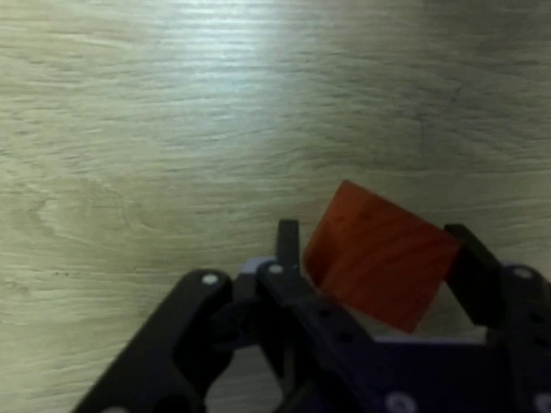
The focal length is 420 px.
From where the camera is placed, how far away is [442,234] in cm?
14.2

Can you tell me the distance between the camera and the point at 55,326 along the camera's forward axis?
0.571ft

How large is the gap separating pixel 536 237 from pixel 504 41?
0.285ft

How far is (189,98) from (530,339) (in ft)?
0.45

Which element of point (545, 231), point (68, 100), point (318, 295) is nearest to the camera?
point (318, 295)

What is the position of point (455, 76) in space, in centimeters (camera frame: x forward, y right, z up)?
(17.3, 7.5, 5.4)

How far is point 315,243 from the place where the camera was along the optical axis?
0.16 m

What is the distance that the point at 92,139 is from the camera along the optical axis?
0.17m

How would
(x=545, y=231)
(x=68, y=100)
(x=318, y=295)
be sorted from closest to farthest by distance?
(x=318, y=295), (x=68, y=100), (x=545, y=231)

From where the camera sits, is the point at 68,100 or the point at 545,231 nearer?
the point at 68,100

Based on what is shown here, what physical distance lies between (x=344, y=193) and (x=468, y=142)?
0.212 feet

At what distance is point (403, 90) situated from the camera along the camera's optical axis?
0.566 ft

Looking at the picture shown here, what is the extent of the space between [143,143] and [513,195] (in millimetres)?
159

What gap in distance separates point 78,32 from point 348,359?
0.15 metres

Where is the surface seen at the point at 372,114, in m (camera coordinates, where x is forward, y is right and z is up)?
(0.173, 0.040, 0.038)

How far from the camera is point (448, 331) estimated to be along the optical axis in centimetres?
18.8

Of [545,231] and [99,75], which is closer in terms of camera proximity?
[99,75]

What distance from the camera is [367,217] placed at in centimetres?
14.2

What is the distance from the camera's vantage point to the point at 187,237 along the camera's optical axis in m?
0.17

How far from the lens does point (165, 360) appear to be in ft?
0.30

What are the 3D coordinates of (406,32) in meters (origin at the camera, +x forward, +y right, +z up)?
(0.169, 0.053, 0.070)

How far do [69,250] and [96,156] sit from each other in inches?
1.56

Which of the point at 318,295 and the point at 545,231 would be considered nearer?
the point at 318,295
